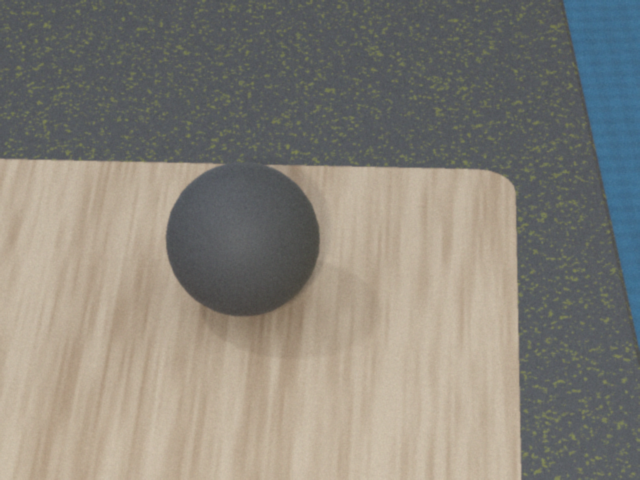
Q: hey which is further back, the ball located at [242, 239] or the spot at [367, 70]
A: The spot at [367, 70].
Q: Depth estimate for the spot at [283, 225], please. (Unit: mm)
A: 892 mm.
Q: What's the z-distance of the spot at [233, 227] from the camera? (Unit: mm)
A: 888 mm.
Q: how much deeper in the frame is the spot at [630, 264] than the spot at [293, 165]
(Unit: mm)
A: 1280 mm.
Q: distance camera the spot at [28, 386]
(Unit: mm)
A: 896 mm.
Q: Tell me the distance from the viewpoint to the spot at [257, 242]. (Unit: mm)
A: 888 mm.
